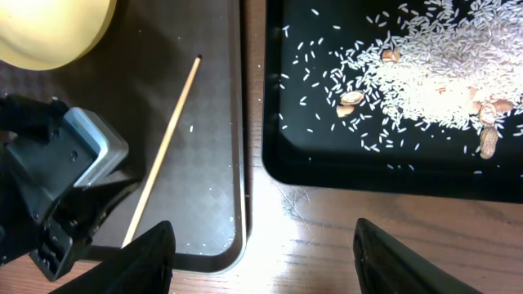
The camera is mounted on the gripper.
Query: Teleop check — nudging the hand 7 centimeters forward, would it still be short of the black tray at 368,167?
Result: yes
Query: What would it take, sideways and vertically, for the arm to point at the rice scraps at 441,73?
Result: 15.4 centimeters to the right and 3.4 centimeters up should do it.
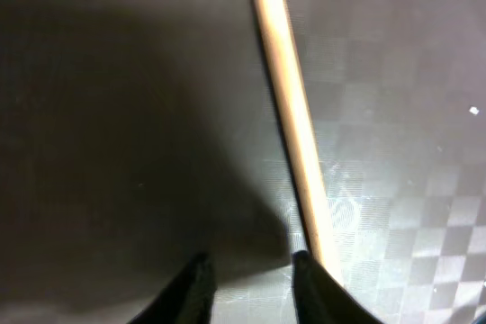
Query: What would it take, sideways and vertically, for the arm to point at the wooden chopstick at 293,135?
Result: 1.4 centimeters to the right and 4.1 centimeters up should do it.
